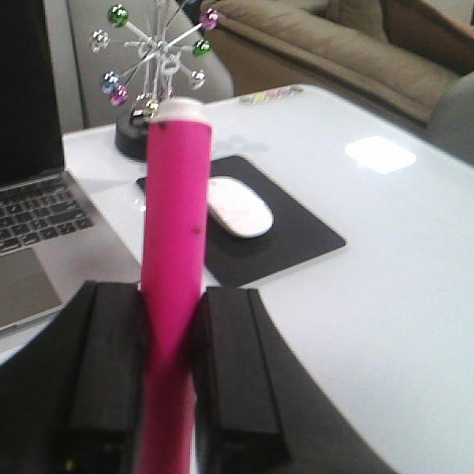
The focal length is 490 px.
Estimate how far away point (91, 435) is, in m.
0.07
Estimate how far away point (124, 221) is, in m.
0.55
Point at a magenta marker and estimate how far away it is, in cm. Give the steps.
Pixel: (178, 151)
Edge pixels: (141, 284), (201, 287)
Span in pixels = √((201 − 141)² + (287 − 284)²) = 60 px
Real span ≈ 1.4 cm
Depth = focal length × real span ÷ span in pixels = 490 × 1.4 ÷ 60 = 11.4 cm
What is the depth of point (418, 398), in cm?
39.4
